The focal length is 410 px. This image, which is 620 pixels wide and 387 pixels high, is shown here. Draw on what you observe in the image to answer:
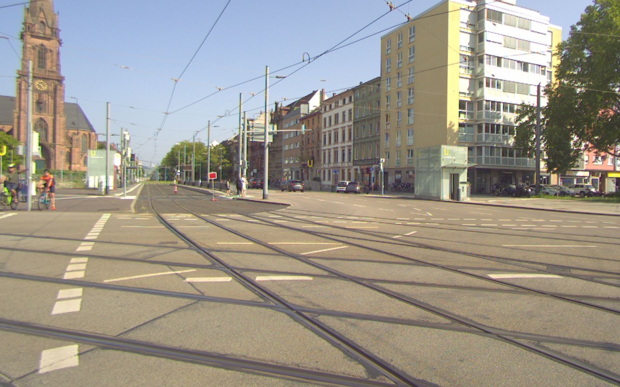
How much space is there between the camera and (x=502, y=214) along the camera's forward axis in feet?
53.5

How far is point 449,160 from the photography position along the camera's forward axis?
32.2 meters

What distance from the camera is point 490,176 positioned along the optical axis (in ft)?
166

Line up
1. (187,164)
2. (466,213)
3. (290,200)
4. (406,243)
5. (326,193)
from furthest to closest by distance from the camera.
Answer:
(187,164) > (326,193) > (290,200) > (466,213) > (406,243)

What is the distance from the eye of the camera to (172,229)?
37.6ft

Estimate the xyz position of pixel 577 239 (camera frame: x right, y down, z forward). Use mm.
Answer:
(6766, 1124, 9789)

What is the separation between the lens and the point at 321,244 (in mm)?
8929

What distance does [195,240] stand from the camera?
9774 millimetres

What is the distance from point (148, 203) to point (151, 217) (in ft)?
25.6

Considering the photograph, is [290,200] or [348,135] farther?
[348,135]

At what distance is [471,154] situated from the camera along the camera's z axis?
162ft

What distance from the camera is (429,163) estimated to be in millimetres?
32701

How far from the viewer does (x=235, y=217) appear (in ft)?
50.5

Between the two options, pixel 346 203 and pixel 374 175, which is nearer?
pixel 346 203

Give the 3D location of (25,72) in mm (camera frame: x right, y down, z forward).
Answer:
(-15883, -6563, 24245)

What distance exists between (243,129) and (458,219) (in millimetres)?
24370

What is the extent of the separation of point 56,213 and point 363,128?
5465 centimetres

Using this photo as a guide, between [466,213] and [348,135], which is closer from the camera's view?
[466,213]

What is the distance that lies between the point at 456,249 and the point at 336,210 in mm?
9915

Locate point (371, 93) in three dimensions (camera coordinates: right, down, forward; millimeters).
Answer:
(9901, -15310, 63669)

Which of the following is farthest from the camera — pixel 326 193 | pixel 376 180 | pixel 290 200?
pixel 376 180

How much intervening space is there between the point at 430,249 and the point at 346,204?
13.6 metres

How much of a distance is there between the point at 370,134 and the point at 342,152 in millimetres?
10156
